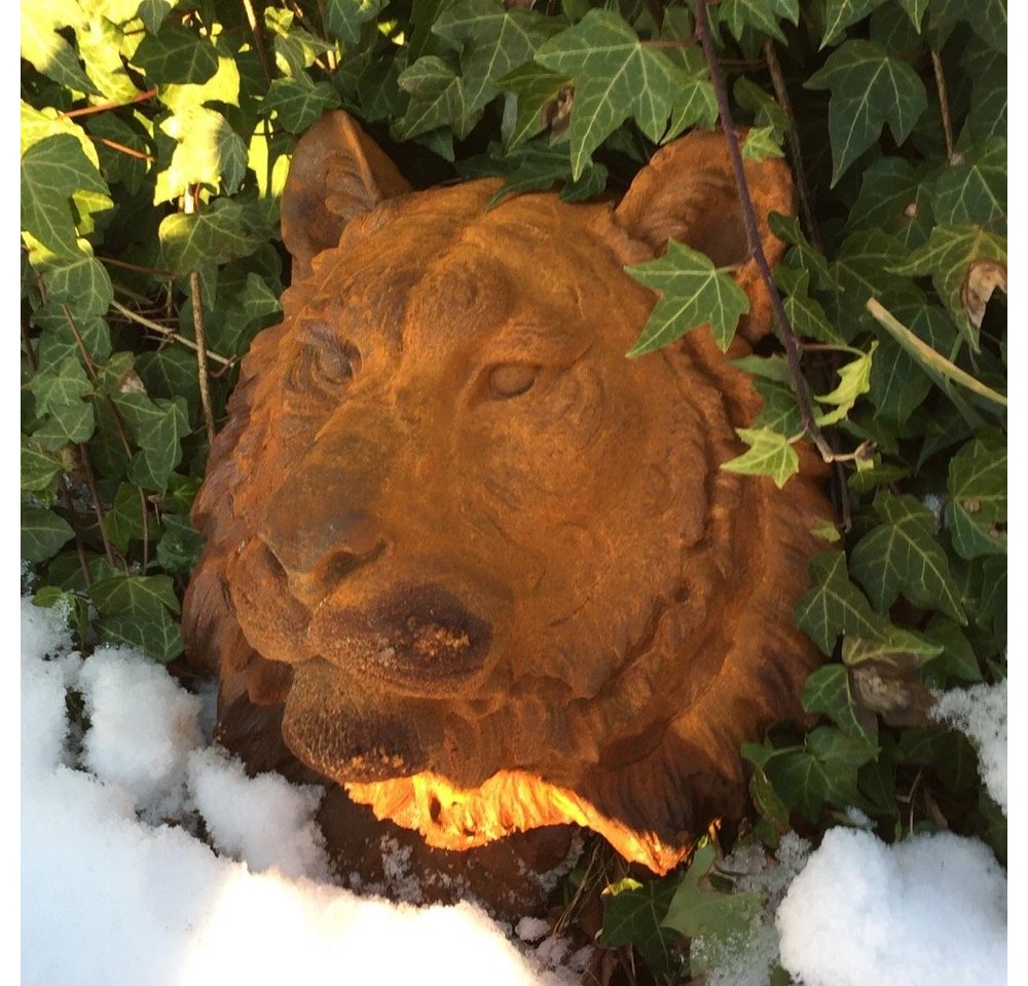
Q: distance between the sunlit ivy leaf @ (616, 82) and the dark green leaf @ (867, 99)? In inches, please. Leave out the unit.
Answer: 4.4
How much distance lies between point (153, 717) and the rust-colored stone sculpture @ (504, 508), point to point? In inches, please. Leave out the unit.
Answer: 10.8
At what distance from the camera does the sunlit ivy leaf @ (616, 82) appear? In inches, please. Leave out the unit.
Answer: 26.6
what depth is the rust-colored stone sculpture @ (504, 508) at
In inches, please. Leave out the unit.
Answer: 26.1
Is it point (153, 717) or point (682, 677) that's closer to the camera?
Answer: point (682, 677)
Estimate depth: the dark green leaf @ (867, 99). In inches, please. Leave out the unit.
Answer: 27.4
What distance is point (361, 707) from the camera at? In inches, please. Leave out the unit.
Answer: 25.7
What's the distance between point (361, 707) and point (682, 677)? In inches, please. Leave out the unit.
Answer: 5.7
